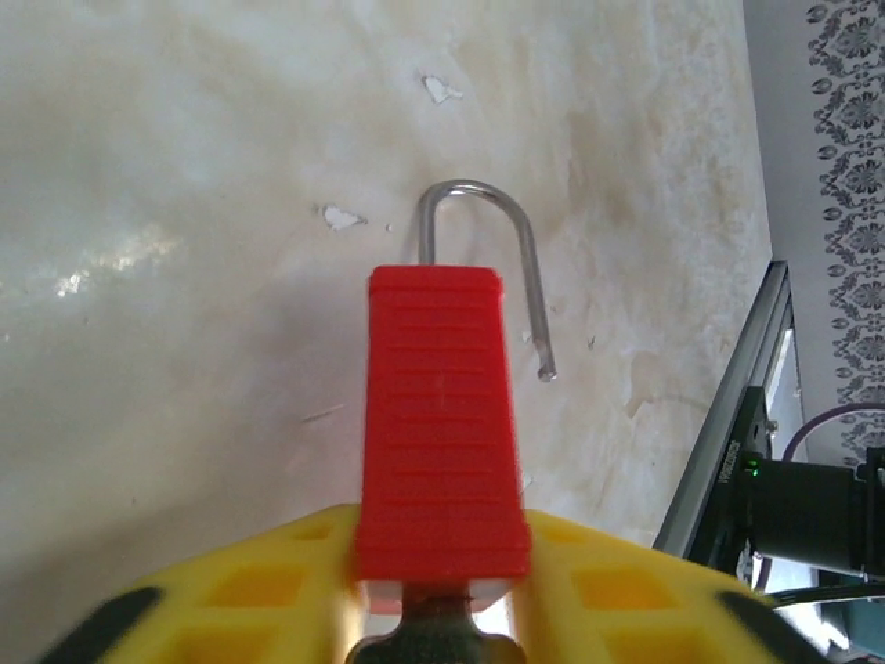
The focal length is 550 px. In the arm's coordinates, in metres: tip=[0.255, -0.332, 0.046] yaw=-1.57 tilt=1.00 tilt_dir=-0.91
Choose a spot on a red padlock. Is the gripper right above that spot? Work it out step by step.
Red padlock: pixel (443, 417)
Where the gripper would land: (325, 509)
Offset right in the picture ≈ -0.019 m (measured in the arm's xy plane; from this camera angle, the point appears right of the landing spot)
Offset up in the picture ≈ 0.021 m
Picture right, in the arm's axes = (cos(yaw), sin(yaw)) = (cos(-1.57), sin(-1.57)) = (0.001, -1.000)
Picture up, in the arm's axes = (-sin(yaw), cos(yaw)) = (1.000, 0.001)
Move = offset right × picture right + offset up × picture up = -0.019 × (0.001, -1.000) + 0.021 × (1.000, 0.001) = (0.021, 0.019) m
Target = tip + move = (0.255, -0.332) + (0.021, 0.019) = (0.276, -0.313) m
Length of the move = √(0.021² + 0.019²) = 0.028 m
Lined up (within 0.02 m)? 0.028 ≥ 0.02, so no
